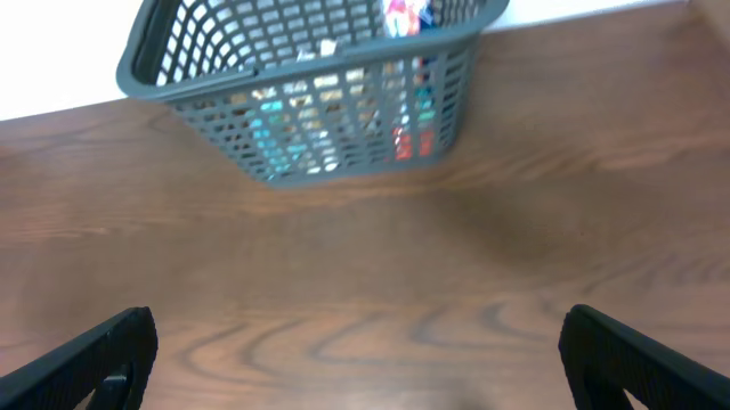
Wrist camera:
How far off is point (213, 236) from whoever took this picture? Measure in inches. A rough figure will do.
Depth: 24 inches.
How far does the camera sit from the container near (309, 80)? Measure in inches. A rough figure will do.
Roughly 16 inches from the viewpoint.
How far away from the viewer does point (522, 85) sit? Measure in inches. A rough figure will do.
The camera is 26 inches from point (522, 85).
